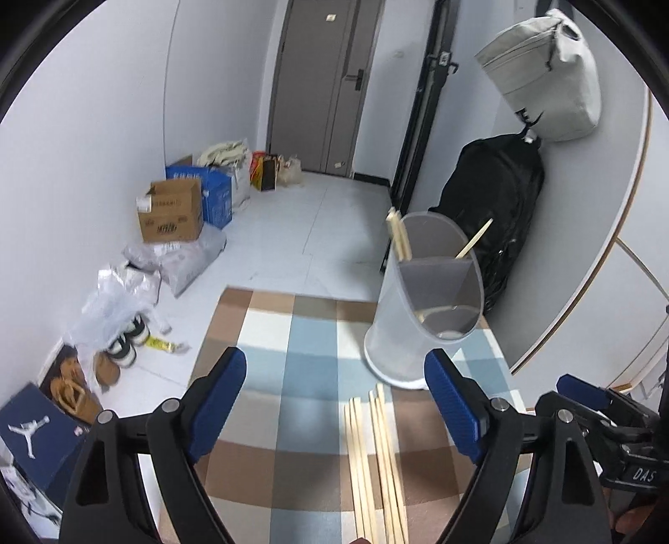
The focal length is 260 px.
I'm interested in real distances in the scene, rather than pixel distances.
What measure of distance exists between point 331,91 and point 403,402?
2.412 metres

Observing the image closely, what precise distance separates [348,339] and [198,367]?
194mm

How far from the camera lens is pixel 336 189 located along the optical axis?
2026mm

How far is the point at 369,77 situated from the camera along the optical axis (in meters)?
1.684

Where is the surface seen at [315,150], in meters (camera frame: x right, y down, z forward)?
(-0.174, -1.285, 2.205)

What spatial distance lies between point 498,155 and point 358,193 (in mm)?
1741

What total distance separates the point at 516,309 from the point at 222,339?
54.0 centimetres

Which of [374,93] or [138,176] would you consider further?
[374,93]

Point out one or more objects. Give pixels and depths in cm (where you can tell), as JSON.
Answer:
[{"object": "tablecloth", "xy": [268, 385], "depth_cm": 26.4}, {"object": "holder", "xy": [427, 301]}]

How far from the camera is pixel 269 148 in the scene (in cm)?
220.8

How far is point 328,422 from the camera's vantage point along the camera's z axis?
243 millimetres

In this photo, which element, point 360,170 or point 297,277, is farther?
point 360,170

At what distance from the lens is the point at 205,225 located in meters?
1.064

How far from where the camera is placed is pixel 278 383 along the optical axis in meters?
0.269

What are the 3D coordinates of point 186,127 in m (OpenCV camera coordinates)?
(-0.776, -0.834, 1.005)

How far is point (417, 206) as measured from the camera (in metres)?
1.275

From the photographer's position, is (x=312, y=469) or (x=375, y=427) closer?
(x=312, y=469)

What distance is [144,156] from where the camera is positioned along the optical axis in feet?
2.539
